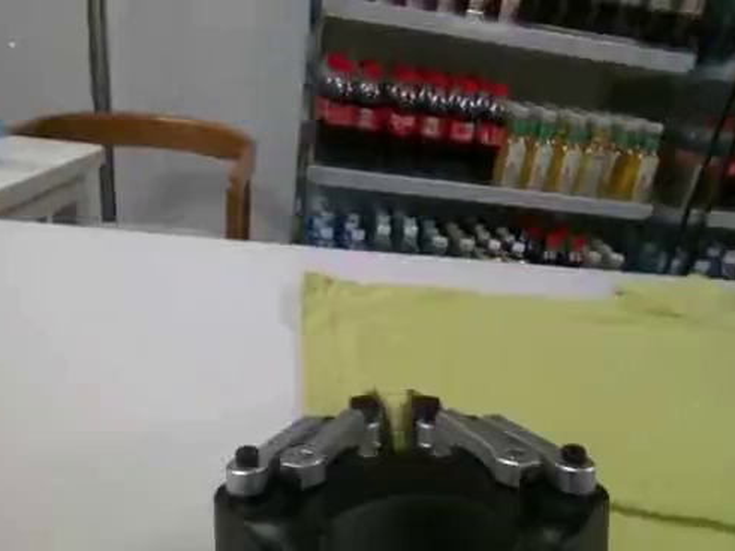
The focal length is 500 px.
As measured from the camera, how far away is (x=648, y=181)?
1.275 m

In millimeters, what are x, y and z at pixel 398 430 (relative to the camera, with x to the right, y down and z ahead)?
(15, 74, 234)

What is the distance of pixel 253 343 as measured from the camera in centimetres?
29.4

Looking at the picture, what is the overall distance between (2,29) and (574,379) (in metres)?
1.881

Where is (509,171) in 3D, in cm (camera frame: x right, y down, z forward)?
(34.9, -25.5, 121.6)

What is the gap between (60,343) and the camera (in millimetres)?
266

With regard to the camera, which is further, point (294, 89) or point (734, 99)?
point (294, 89)

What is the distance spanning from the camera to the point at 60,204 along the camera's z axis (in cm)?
67.5

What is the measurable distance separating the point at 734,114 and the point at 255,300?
4.137ft

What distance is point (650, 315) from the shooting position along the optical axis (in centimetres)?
41.1

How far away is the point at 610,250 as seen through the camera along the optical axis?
4.559 feet

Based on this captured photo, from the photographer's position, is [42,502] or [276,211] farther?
[276,211]

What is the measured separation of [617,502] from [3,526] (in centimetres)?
23.6

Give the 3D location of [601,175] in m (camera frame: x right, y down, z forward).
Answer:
(0.590, -0.251, 1.249)

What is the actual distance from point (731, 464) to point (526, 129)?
1071mm

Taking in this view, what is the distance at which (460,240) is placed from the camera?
127.9cm

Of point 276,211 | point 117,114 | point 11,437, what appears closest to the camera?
point 11,437

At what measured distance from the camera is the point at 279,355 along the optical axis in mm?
285

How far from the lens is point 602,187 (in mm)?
1272

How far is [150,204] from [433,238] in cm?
103.3

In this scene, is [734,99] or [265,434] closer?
[265,434]

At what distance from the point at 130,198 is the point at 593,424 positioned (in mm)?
1744

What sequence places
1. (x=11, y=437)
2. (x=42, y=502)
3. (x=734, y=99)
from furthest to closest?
(x=734, y=99) → (x=11, y=437) → (x=42, y=502)
